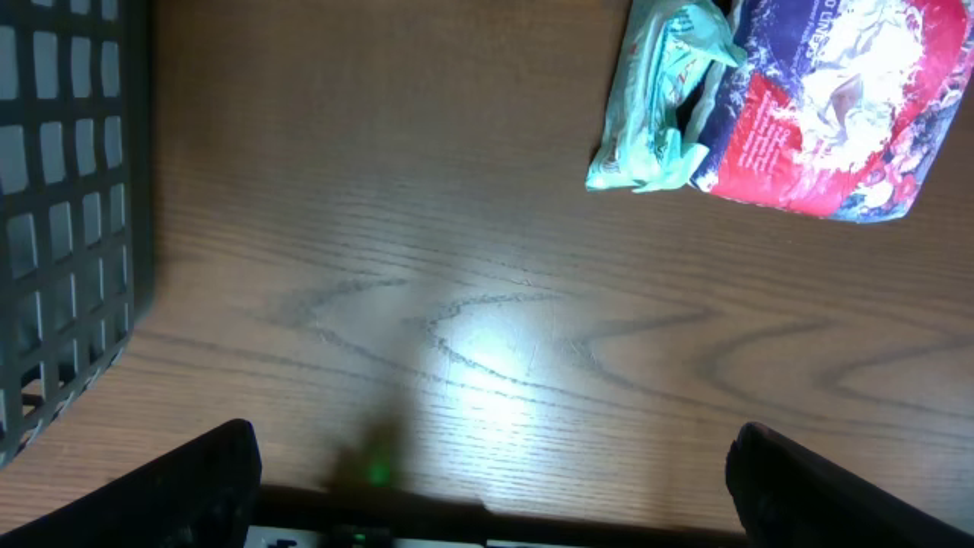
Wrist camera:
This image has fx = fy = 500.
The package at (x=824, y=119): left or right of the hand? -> right
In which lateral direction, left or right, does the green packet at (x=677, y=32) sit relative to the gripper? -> right
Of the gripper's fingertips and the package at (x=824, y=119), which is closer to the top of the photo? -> the package at (x=824, y=119)
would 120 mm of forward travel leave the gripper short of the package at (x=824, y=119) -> yep
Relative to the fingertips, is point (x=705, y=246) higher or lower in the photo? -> higher
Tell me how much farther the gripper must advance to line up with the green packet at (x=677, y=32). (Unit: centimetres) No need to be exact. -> around 21 cm
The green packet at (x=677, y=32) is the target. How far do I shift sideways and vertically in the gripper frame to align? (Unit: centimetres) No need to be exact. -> right by 9 cm and up by 7 cm
